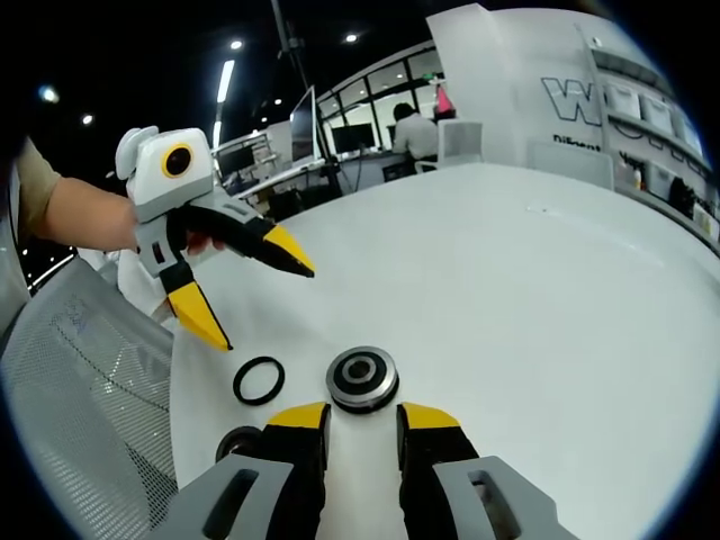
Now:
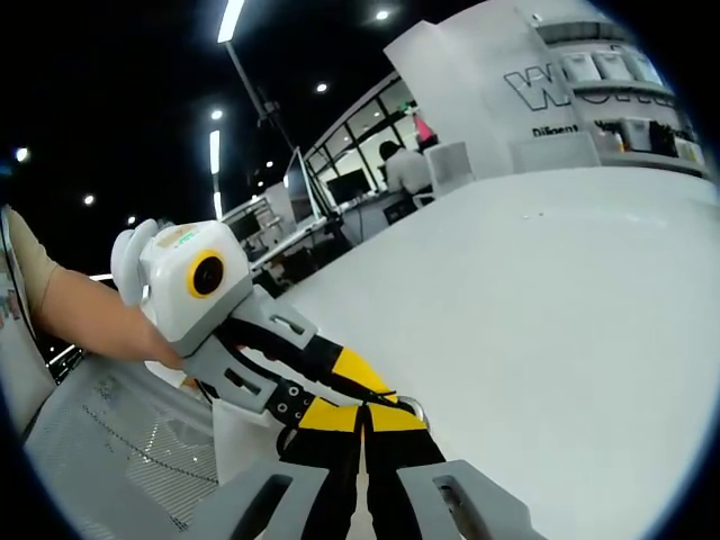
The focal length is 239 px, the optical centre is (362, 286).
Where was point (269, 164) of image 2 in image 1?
[277, 102]
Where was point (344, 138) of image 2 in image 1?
[360, 92]
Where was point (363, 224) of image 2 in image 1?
[361, 176]
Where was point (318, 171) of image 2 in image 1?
[327, 117]
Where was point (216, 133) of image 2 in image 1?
[231, 62]
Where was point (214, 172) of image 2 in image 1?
[220, 101]
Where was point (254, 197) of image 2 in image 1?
[255, 132]
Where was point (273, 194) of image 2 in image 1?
[275, 131]
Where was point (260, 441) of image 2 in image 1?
[216, 377]
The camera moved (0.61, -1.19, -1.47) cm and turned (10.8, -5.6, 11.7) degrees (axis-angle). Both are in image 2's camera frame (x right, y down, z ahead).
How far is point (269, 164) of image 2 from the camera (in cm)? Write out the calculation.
Match in image 1: (277, 102)
Lens distortion: too large to triangulate
Estimated depth ≈ 385.8 cm
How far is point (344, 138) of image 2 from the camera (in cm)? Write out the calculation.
Match in image 1: (360, 92)
Lens distortion: too large to triangulate
Estimated depth ≈ 367.6 cm
